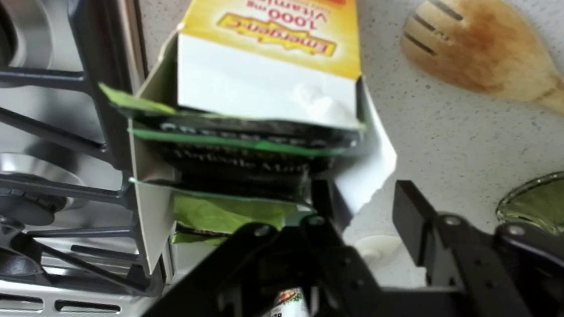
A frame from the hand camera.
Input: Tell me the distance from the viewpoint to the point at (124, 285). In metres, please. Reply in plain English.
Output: It's about 0.483 metres away.
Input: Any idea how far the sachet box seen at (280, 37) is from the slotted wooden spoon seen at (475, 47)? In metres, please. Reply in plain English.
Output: Just about 0.147 metres.
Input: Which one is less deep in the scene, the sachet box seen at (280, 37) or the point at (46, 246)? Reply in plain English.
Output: The sachet box seen at (280, 37) is closer to the camera.
